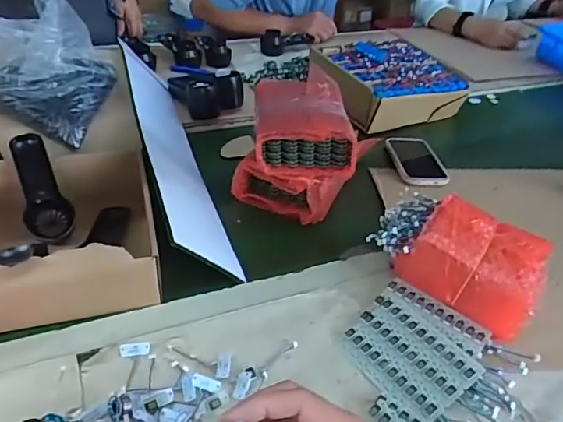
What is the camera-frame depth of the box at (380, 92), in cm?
106.7
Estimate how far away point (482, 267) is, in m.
0.552
